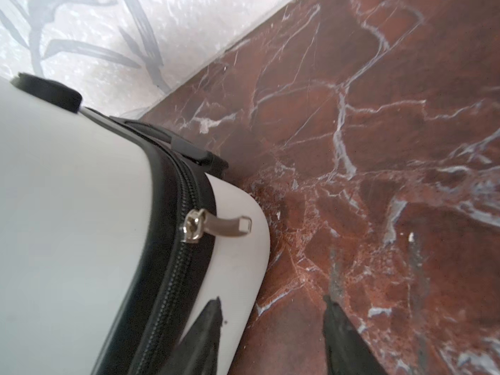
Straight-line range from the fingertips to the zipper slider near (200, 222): 0.056 m.
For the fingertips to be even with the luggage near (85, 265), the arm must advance 0.016 m.
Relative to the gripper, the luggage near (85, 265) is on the left.
